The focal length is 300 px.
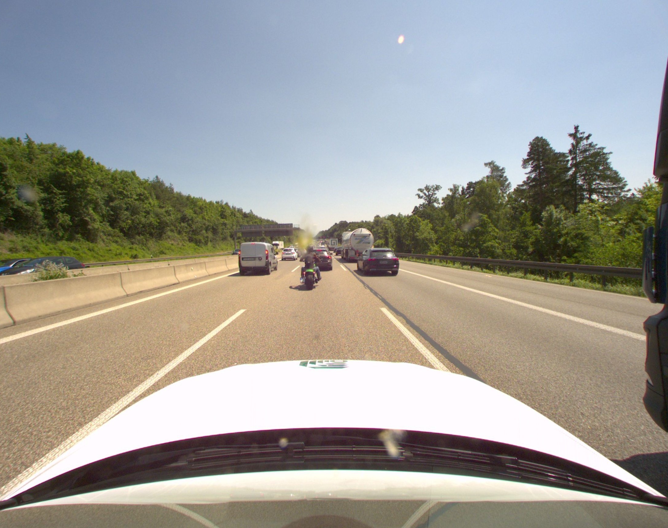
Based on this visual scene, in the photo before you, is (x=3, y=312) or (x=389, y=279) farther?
(x=389, y=279)

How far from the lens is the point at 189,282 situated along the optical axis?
542 inches

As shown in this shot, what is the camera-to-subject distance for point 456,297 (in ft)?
29.5

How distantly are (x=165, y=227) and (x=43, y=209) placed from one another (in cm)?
2832

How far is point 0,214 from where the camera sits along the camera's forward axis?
30.9m

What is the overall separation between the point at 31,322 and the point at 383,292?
9072mm

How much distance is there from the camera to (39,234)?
35798 millimetres

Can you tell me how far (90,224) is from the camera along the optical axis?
43086 mm

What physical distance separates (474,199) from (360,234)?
123ft

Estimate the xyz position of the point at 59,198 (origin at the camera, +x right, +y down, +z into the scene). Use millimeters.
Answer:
(-36847, -8680, 37691)

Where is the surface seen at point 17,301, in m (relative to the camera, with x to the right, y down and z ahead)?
(-6.87, 0.80, 6.18)

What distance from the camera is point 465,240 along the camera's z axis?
46.3 meters

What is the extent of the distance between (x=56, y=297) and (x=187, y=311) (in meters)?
3.29

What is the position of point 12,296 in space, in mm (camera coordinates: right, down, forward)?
(-6889, 678, 6094)

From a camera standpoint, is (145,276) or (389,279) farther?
(389,279)

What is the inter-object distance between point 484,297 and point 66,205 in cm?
5043

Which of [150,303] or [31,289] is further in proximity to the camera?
[150,303]

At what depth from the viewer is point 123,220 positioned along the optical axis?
52.2 meters

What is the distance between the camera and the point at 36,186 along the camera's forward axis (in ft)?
121

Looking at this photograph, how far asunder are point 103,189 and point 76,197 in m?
6.78

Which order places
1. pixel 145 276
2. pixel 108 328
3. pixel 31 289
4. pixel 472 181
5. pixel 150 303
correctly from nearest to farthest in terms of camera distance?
1. pixel 108 328
2. pixel 31 289
3. pixel 150 303
4. pixel 145 276
5. pixel 472 181

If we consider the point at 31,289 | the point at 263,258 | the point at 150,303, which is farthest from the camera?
the point at 263,258

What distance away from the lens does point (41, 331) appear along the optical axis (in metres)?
5.55
